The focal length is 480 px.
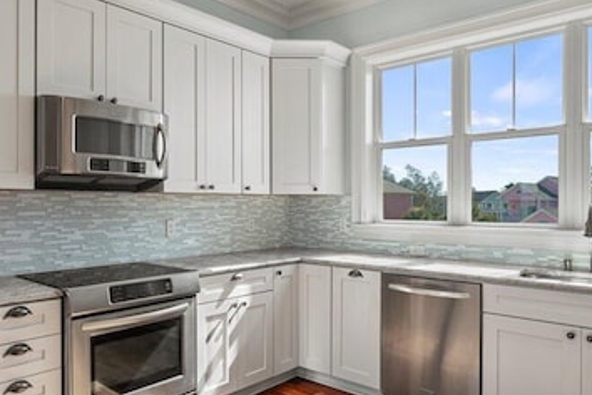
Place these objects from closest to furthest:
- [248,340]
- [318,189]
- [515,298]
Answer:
[515,298] → [248,340] → [318,189]

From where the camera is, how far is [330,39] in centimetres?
414

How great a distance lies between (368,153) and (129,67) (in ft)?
6.70

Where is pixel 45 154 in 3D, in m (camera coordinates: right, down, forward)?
(-1.24, -0.21, 2.28)

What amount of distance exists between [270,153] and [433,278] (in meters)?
1.56

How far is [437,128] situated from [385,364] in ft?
5.85

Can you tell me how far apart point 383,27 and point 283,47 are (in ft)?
2.66

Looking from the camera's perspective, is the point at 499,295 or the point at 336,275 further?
the point at 336,275

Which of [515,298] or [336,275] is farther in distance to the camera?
[336,275]

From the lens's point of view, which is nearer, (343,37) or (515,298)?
(515,298)

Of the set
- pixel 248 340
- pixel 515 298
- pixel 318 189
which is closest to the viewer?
pixel 515 298

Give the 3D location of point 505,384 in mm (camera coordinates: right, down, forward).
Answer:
(1133, 1016, 2670)

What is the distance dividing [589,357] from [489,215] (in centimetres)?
122

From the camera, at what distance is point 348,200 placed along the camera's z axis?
13.2 feet

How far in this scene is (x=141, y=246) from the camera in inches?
124

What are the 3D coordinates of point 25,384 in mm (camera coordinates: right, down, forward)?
(-1192, 822, 2021)

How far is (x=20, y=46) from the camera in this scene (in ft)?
7.43

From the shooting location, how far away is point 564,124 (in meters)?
3.14

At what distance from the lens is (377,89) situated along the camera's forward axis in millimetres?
4028

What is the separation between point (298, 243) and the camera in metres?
4.33

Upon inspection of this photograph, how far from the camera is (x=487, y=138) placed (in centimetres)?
347

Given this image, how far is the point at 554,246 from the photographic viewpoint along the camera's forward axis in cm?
305

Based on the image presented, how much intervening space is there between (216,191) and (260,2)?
5.84 ft
